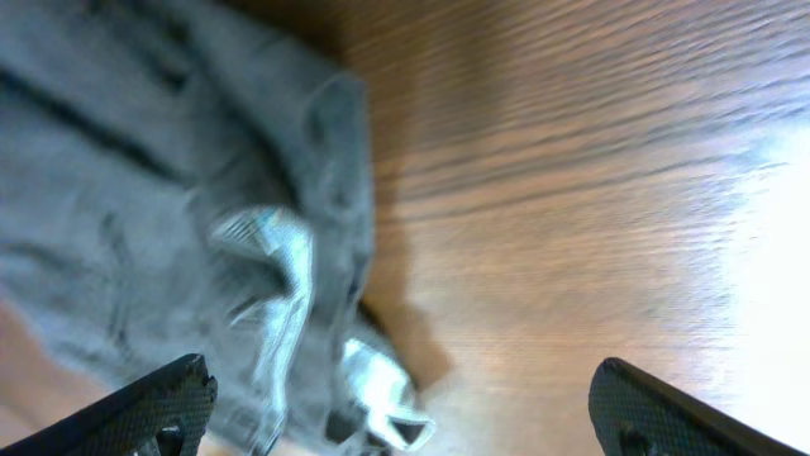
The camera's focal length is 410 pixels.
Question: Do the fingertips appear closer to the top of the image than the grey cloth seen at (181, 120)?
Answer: no

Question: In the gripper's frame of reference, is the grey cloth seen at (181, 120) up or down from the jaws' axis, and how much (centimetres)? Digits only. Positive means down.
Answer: -4.1

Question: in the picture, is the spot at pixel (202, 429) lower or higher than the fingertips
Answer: lower

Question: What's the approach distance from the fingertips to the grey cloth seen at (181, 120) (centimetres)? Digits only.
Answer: 9.5

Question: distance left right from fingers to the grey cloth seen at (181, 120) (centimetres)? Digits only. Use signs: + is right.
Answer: -8.9

